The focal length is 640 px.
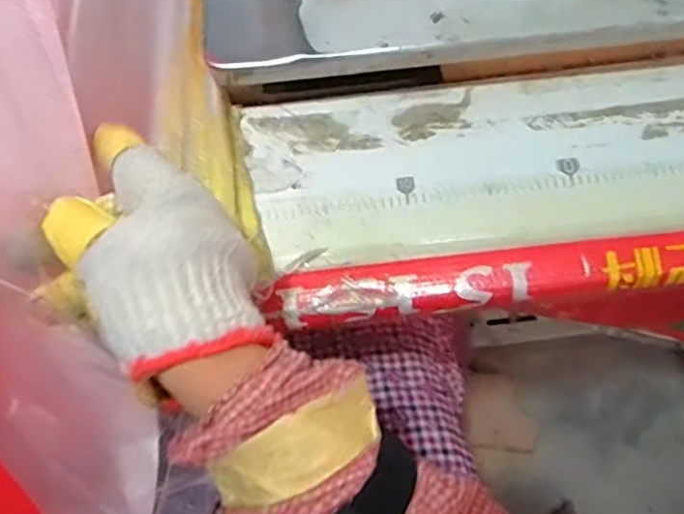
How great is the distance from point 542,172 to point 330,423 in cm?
21.0

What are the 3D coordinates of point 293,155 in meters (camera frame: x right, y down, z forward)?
(-0.030, -0.066, 0.407)

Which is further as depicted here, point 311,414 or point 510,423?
point 510,423

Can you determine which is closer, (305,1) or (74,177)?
(74,177)

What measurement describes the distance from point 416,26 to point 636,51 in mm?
153

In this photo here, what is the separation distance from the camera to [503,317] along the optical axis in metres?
1.076

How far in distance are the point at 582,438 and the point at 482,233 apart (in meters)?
0.739

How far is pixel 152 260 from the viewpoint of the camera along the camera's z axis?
26.3 cm

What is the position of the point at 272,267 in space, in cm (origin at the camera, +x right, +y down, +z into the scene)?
(-4.0, 0.5, 38.0)

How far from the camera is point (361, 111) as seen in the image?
40.9cm

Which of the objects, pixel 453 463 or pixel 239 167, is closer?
pixel 239 167

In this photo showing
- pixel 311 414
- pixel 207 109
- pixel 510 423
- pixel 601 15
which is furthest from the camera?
pixel 510 423

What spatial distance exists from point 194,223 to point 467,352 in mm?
843

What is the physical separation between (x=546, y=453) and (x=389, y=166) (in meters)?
0.767

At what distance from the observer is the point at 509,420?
3.390 ft

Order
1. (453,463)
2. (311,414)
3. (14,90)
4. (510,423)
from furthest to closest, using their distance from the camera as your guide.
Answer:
(510,423) → (453,463) → (14,90) → (311,414)

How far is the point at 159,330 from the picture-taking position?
255 millimetres

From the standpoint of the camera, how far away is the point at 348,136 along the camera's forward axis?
40.4 cm

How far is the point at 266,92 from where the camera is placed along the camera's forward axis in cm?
43.0

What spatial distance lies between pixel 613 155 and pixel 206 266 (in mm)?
256

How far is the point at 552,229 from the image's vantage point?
365mm

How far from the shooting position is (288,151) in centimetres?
40.8

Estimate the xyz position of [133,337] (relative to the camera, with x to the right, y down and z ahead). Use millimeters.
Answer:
(-80, 30, 257)
